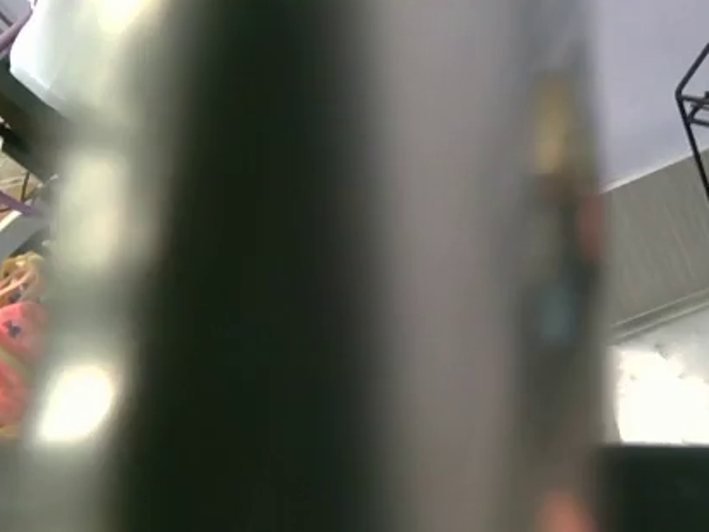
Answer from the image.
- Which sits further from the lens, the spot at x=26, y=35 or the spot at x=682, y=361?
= spot at x=682, y=361
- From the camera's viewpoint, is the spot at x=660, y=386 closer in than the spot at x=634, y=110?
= yep
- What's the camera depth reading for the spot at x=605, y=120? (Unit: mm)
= 747
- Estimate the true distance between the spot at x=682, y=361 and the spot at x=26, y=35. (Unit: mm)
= 521
